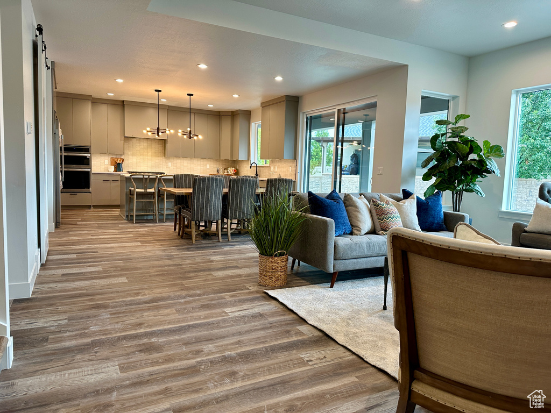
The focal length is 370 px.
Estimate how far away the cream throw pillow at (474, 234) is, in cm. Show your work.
Edges: (453, 236), (501, 244)
Real span ≈ 18.5 cm
Apparent span = √((501 − 453)² + (244 − 236)²) = 49 px
Distance = focal length × real span ÷ apparent span = 370 × 18.5 ÷ 49 = 139.7 cm
